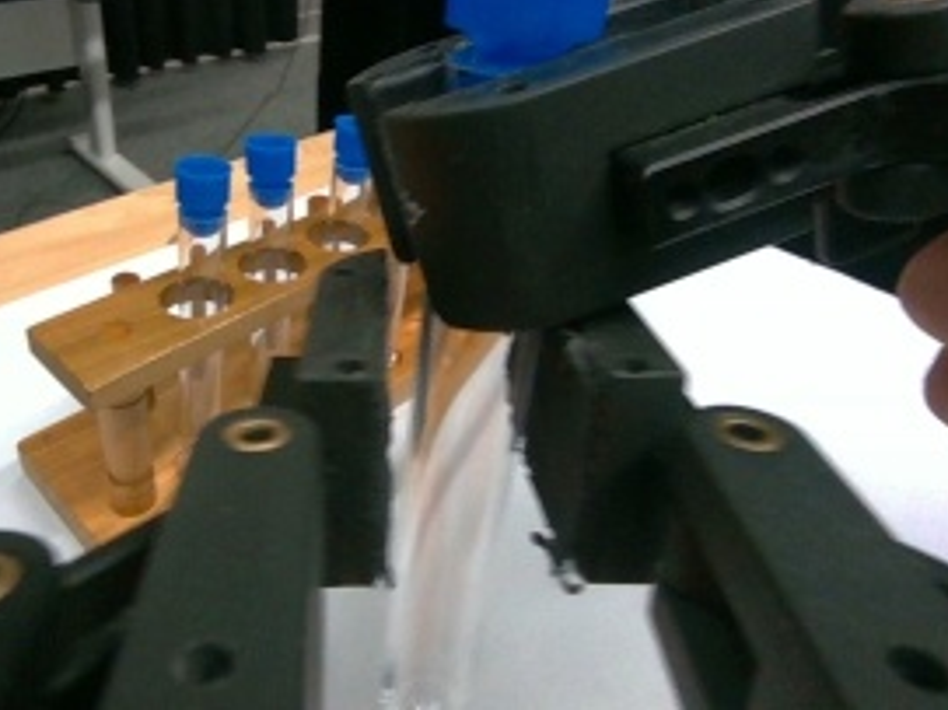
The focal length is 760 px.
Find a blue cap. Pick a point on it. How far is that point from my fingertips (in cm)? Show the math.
Where the fingertips would meet: pixel (449, 342), depth ~ 11.4 cm
Blue cap: pixel (201, 173), depth ~ 21.4 cm
Ahead = object depth - fingertip depth = 21.4 - 11.4 = 10.0 cm
Right of the fingertips ~ -6.1 cm
Down from the fingertips ~ -4.1 cm
Straight-line distance = sqrt(ahead**2 + right**2 + down**2) = sqrt(10.0**2 + (-6.1)**2 + (-4.1)**2) = 12.4 cm
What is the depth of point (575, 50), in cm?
6.9
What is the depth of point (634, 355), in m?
0.082
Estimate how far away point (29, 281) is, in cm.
41.0
